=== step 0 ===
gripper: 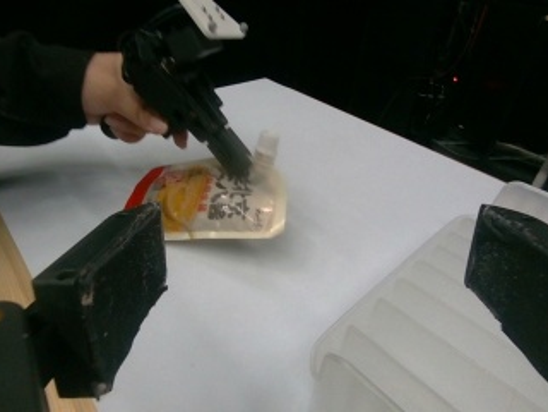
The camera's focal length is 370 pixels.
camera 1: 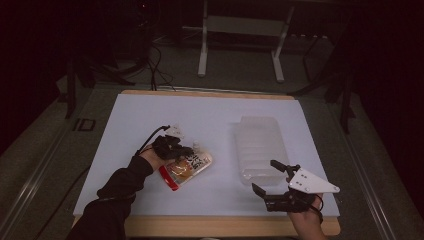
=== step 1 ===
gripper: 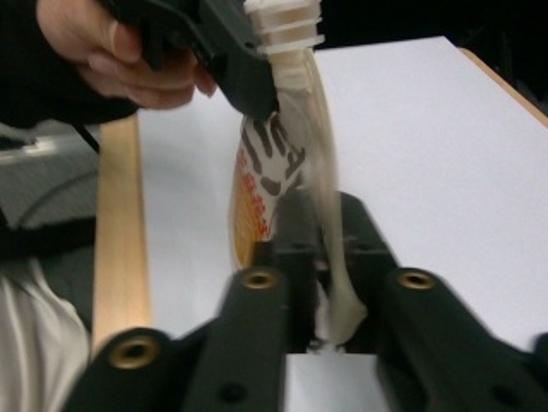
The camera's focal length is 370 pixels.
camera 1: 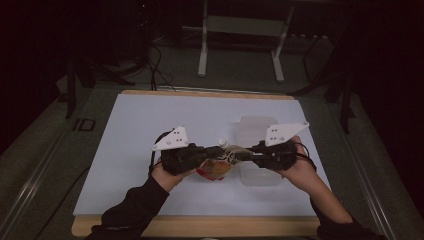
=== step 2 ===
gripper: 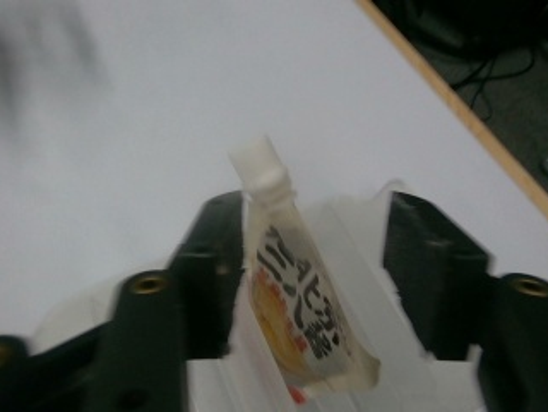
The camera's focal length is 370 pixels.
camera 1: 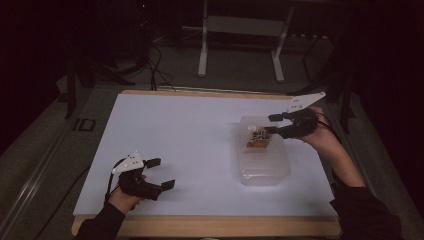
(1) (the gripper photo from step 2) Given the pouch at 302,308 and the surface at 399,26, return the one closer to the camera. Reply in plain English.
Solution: Between the surface at 399,26 and the pouch at 302,308, the nearer to the camera turns out to be the pouch at 302,308.
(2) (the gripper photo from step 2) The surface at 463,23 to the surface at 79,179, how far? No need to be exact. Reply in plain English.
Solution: The distance separating the surface at 463,23 and the surface at 79,179 is roughly 64 inches.
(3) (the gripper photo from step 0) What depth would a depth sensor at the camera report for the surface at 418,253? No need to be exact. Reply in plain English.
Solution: The surface at 418,253 has a depth from the camera of 11 inches.
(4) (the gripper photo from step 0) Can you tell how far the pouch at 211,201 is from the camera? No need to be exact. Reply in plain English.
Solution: The scene depth at the pouch at 211,201 is 13 inches.
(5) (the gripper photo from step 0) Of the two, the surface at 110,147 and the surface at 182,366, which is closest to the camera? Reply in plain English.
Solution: Depth-wise, of the surface at 110,147 and the surface at 182,366, the nearer is the surface at 182,366.
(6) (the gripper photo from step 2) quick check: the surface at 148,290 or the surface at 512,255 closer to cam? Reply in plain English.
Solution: Comparing the surface at 148,290 and the surface at 512,255, the smaller distance from the camera belongs to the surface at 148,290.
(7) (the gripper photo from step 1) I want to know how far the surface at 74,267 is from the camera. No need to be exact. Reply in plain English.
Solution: Relative to the camera, the surface at 74,267 sits at a depth of 16 inches.
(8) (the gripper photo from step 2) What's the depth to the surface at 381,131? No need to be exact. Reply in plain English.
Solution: Relative to the camera, the surface at 381,131 sits at a depth of 15 inches.
